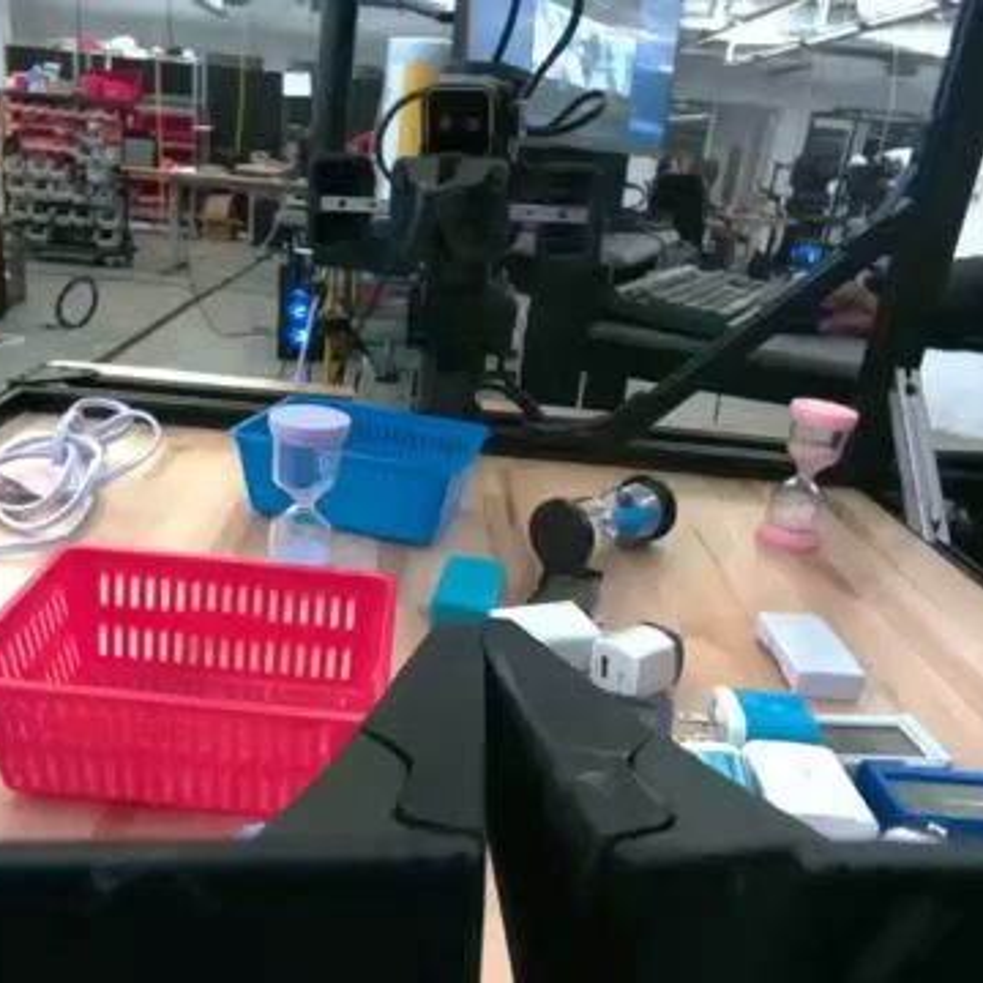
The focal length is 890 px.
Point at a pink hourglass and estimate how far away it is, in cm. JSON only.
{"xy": [823, 421], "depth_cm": 59.9}
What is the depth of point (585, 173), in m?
0.550
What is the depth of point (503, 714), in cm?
8.4
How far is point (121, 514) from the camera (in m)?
0.573
